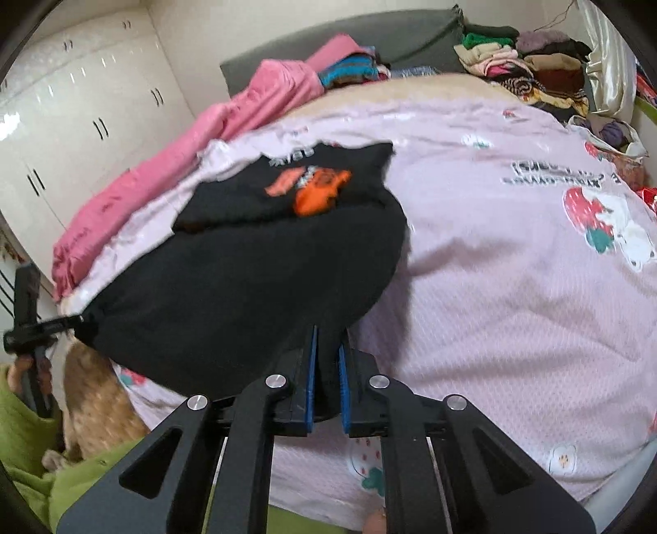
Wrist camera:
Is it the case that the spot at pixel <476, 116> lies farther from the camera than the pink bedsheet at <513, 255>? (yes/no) yes
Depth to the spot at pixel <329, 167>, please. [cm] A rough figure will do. 37 cm
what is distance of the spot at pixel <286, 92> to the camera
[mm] 1086 mm
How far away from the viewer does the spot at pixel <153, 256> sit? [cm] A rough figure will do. 35 cm
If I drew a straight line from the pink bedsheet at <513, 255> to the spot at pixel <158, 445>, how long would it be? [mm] 244 mm
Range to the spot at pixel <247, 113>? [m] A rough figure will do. 0.98 m
